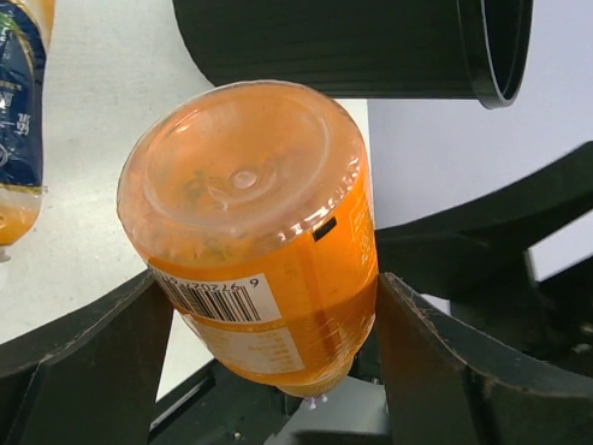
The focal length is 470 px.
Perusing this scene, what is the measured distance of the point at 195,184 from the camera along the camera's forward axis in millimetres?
109

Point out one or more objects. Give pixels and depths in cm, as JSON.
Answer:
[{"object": "table", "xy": [93, 172], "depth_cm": 37.1}, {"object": "orange bottle", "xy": [249, 220], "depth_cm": 9.9}]

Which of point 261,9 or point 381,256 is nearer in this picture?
point 381,256

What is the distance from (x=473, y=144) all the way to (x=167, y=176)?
0.732 meters

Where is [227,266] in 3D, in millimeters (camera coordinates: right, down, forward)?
(-14, 9, 99)

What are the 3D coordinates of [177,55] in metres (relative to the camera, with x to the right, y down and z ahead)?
(-0.111, -0.155, 0.437)

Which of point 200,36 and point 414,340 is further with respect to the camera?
point 200,36

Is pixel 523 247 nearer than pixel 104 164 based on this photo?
Yes

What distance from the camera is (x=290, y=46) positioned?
1.263ft

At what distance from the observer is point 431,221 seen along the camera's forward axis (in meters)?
0.194

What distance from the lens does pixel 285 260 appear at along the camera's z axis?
100 millimetres

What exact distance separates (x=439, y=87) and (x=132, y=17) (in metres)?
0.257

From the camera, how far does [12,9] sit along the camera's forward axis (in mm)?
257

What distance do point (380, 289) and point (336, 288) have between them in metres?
0.025

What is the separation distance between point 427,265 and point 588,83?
0.610m

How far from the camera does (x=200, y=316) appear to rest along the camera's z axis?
0.387 ft

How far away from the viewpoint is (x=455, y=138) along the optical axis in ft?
2.538

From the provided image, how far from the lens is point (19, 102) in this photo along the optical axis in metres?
0.268
